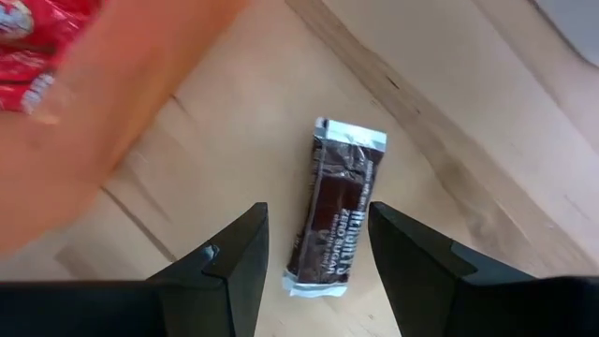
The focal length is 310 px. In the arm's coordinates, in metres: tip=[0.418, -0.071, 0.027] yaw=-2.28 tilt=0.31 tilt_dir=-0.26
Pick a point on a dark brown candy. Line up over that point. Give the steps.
Dark brown candy: at (336, 203)
Spot straight below the gripper: (329, 209)
Error right in the picture: about 0.003 m
Error up in the picture: about 0.003 m
Picture right, in the arm's axes = (cos(yaw), sin(yaw)) = (cos(-2.28), sin(-2.28)) = (-0.651, -0.759)
Picture up, in the arm's axes = (-sin(yaw), cos(yaw)) = (0.759, -0.651)
Move = error right * picture right + error up * picture up = 0.003 * (-0.651, -0.759) + 0.003 * (0.759, -0.651) = (0.000, -0.004) m
Goal = tip + move = (0.418, -0.071) + (0.000, -0.004) = (0.418, -0.075) m
Distance to move = sqrt(0.000^2 + (-0.004)^2) = 0.004 m
Lined up already (within 0.02 m)? 0.004 < 0.02, so yes
